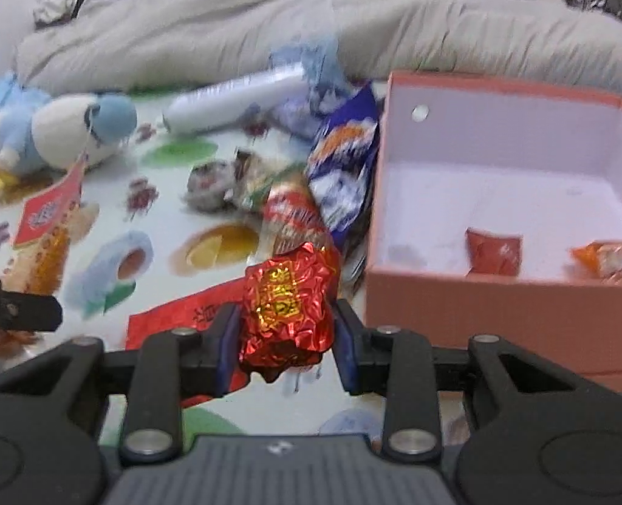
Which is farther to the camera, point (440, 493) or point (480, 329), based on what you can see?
point (480, 329)

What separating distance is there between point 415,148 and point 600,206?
247 mm

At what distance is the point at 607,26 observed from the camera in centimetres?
71.5

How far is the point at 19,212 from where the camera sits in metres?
0.512

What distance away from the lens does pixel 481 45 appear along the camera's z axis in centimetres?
71.2

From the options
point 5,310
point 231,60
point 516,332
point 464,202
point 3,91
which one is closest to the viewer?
point 5,310

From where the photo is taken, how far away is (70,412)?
0.064 m

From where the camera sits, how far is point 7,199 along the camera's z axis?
1.761ft

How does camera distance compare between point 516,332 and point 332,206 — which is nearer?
point 516,332

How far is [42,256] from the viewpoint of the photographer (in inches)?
8.35

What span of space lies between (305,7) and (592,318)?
75.2 centimetres

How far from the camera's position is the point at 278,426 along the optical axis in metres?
0.296

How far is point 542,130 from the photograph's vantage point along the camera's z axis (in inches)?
19.36

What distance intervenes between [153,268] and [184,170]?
0.188m

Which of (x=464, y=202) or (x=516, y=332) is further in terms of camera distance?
(x=464, y=202)

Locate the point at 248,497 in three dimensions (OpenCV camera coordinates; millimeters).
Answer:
(-7, 31, 50)

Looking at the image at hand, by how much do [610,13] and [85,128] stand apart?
2.150 metres

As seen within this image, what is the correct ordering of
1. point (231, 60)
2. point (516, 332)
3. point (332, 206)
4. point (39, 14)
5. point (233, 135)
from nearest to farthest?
point (516, 332) < point (332, 206) < point (233, 135) < point (231, 60) < point (39, 14)

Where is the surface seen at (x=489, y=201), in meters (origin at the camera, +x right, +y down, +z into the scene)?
(0.205, -0.055, 0.487)

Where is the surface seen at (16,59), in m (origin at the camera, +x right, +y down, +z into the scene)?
(-0.817, -0.522, 0.978)

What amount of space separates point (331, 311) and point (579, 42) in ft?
2.771

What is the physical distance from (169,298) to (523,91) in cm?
45.1

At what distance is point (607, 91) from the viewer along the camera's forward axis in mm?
684
